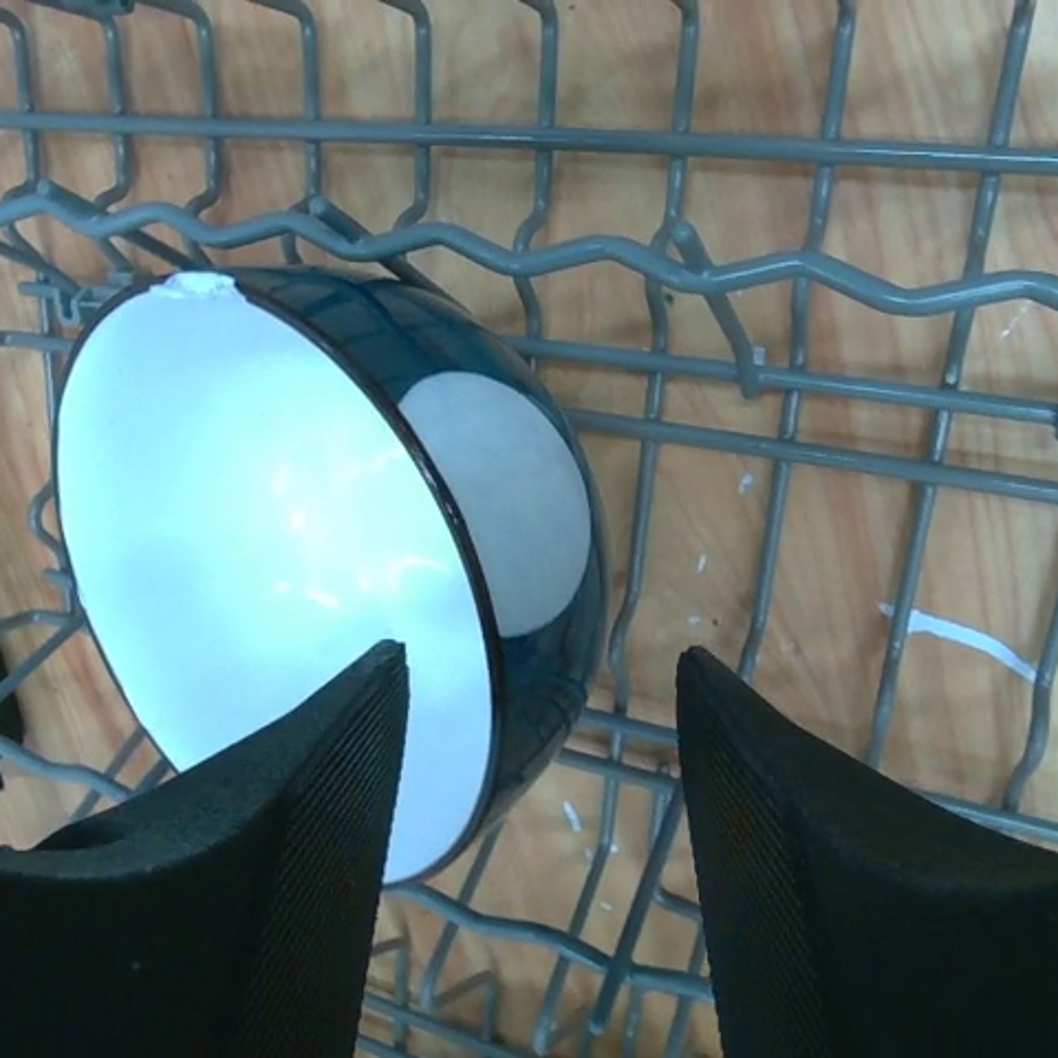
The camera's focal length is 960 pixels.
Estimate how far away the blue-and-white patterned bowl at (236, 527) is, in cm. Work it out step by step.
Real size ≈ 10.8 cm
Edge pixels: (62, 398), (584, 680)
Size in the image = √((584 − 62)² + (680 − 398)²) = 593 px
Depth = focal length × real size ÷ size in the image = 960 × 10.8 ÷ 593 = 17.5 cm
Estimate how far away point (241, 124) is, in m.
0.22
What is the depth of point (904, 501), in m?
0.20
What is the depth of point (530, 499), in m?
0.15
